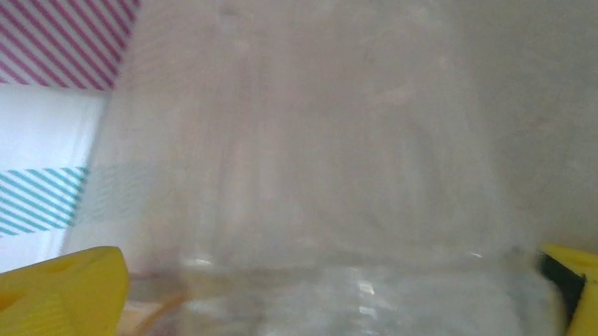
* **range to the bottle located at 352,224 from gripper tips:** 4 centimetres
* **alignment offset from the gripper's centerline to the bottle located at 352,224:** right by 1 centimetre, down by 2 centimetres
